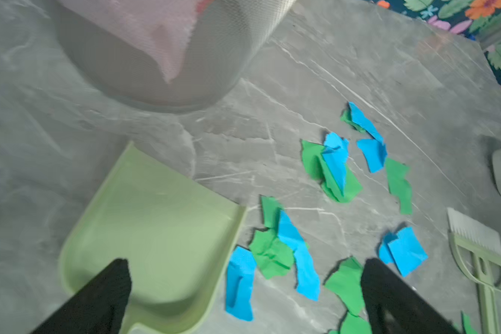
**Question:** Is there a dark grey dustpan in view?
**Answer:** no

